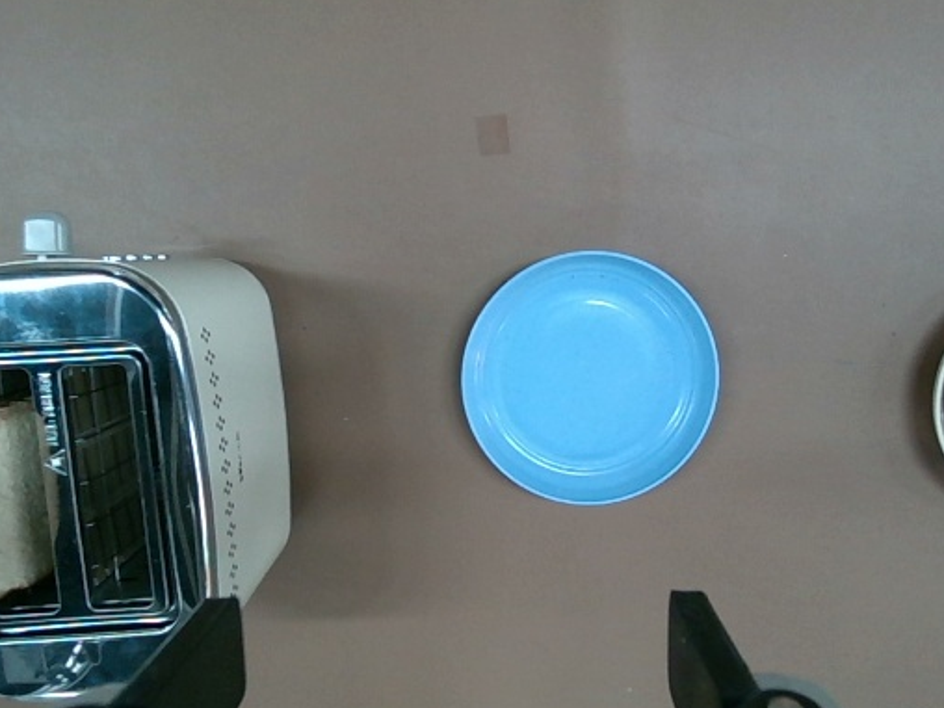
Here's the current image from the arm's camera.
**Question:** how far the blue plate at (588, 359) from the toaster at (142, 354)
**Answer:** 0.318 m

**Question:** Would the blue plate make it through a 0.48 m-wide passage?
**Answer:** Yep

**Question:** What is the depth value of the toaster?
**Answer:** 0.383 m

